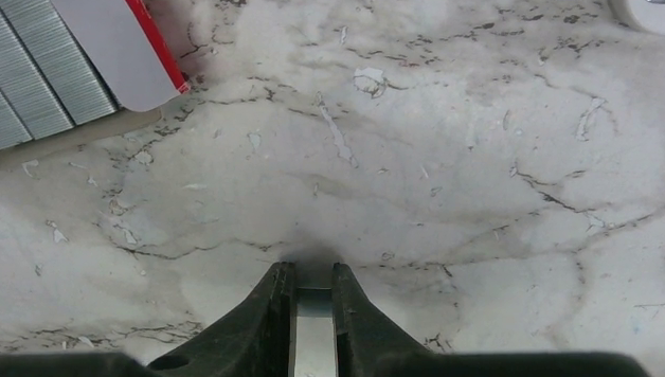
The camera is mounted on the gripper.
Between the thin grey staple strip at pixel (313, 298) and the surface at (533, 42), how far is it? [metres] Answer in a sentence.
Answer: The Euclidean distance from the surface at (533, 42) to the thin grey staple strip at pixel (313, 298) measures 0.100 m.
Between the surface at (533, 42) and the thin grey staple strip at pixel (313, 298), which is nearer the lens? Answer in a sentence.
Answer: The thin grey staple strip at pixel (313, 298) and the surface at (533, 42) differ in depth, and the closer of them is the surface at (533, 42).
How much more distant than the surface at (195, 153) is the surface at (232, 279)? [metres] Answer in a sentence.
Answer: The distance from the camera to the surface at (232, 279) minus the distance to the surface at (195, 153) comes out to 0.022 m.
Please tell me whether the surface at (474, 47) or the surface at (359, 326) is farther from the camera. Answer in a sentence.
Answer: Checking the surface at (474, 47) against the surface at (359, 326), the farther from the camera turns out to be the surface at (474, 47).
Please tell me whether the surface at (36, 279) or the surface at (304, 102) is farther from the camera. Answer in a sentence.
Answer: From the camera's viewpoint, the farther of the surface at (36, 279) and the surface at (304, 102) is the surface at (36, 279).
distance the surface at (195, 153) and the surface at (304, 102)
[metres] Answer in a sentence.
Answer: The distance separating the surface at (195, 153) and the surface at (304, 102) is roughly 0.035 m.
What is the Euclidean distance between the surface at (474, 47) and the surface at (359, 326)? [metres] Answer in a sentence.
Answer: The 3D distance between the surface at (474, 47) and the surface at (359, 326) comes to 0.073 m.
